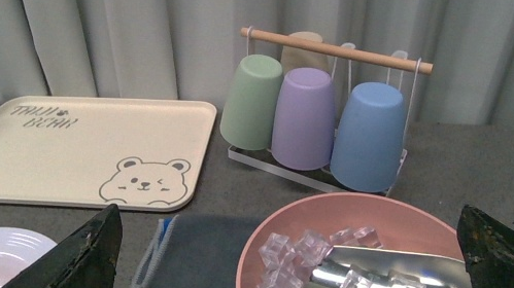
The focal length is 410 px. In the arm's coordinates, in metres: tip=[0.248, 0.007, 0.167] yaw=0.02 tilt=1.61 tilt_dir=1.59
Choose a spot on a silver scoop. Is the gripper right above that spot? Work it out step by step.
Silver scoop: pixel (412, 282)
Spot straight below the gripper: below the picture
Error right in the picture ≈ 0.112 m
Error up in the picture ≈ 0.139 m
Picture right, in the arm's axes = (cos(yaw), sin(yaw)) = (cos(0.02), sin(0.02)) = (1.000, 0.020)
Picture up, in the arm's axes = (-sin(yaw), cos(yaw)) = (-0.020, 1.000)
Move = error right × picture right + error up × picture up = 0.112 × (1.000, 0.020) + 0.139 × (-0.020, 1.000) = (0.109, 0.141) m
Target = tip + move = (0.248, 0.007) + (0.109, 0.141) = (0.357, 0.148) m
Length of the move = √(0.109² + 0.141²) = 0.178 m
Lined up (within 0.02 m)? 0.178 ≥ 0.02, so no
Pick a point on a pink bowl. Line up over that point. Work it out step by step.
Pink bowl: pixel (391, 216)
Spot straight below the gripper: below the picture
Error right in the picture ≈ 0.119 m
Error up in the picture ≈ 0.216 m
Picture right, in the arm's axes = (cos(yaw), sin(yaw)) = (cos(0.02), sin(0.02)) = (1.000, 0.020)
Picture up, in the arm's axes = (-sin(yaw), cos(yaw)) = (-0.020, 1.000)
Move = error right × picture right + error up × picture up = 0.119 × (1.000, 0.020) + 0.216 × (-0.020, 1.000) = (0.115, 0.218) m
Target = tip + move = (0.248, 0.007) + (0.115, 0.218) = (0.363, 0.225) m
Length of the move = √(0.115² + 0.218²) = 0.246 m
Lined up already (within 0.02 m)? 0.246 ≥ 0.02, so no
